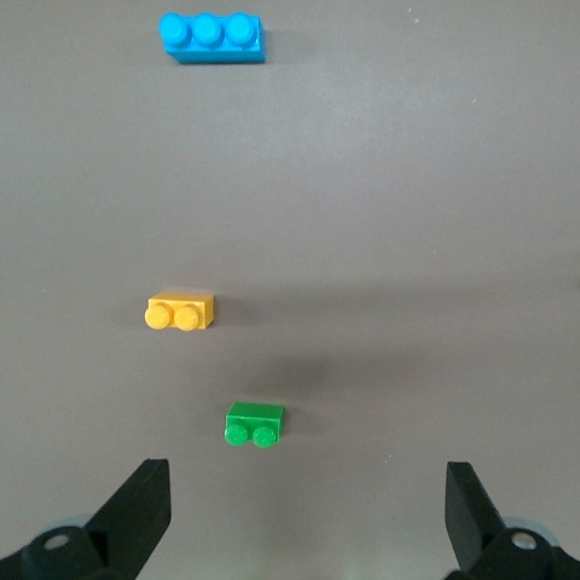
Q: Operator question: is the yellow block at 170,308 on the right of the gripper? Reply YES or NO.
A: NO
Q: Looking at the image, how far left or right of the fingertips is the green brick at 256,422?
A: It's 8.7 centimetres left.
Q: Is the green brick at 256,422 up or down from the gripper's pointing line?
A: It's down in the gripper's frame.
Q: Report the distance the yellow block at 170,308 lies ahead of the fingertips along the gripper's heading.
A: That'd be 34.5 centimetres.
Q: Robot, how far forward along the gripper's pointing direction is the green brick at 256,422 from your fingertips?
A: 37.0 centimetres or so.
